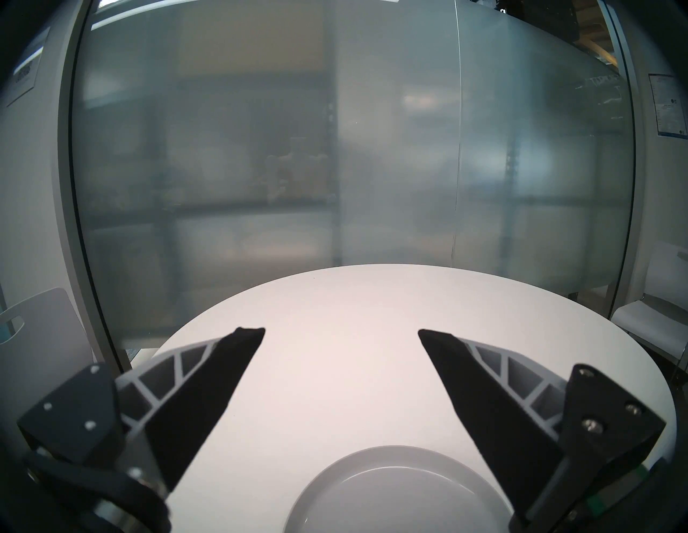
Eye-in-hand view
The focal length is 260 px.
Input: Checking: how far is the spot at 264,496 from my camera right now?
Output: The depth is 203 mm.
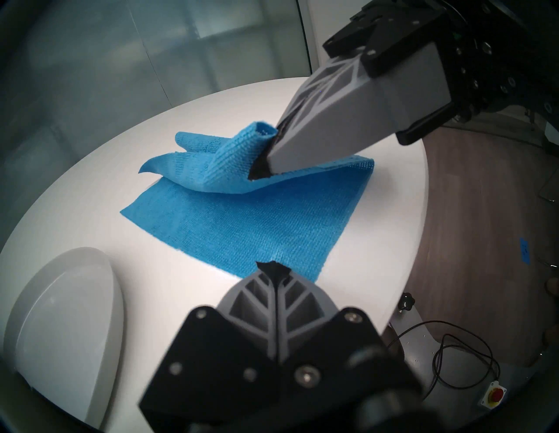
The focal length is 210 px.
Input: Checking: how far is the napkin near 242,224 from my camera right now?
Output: The depth is 160 mm.
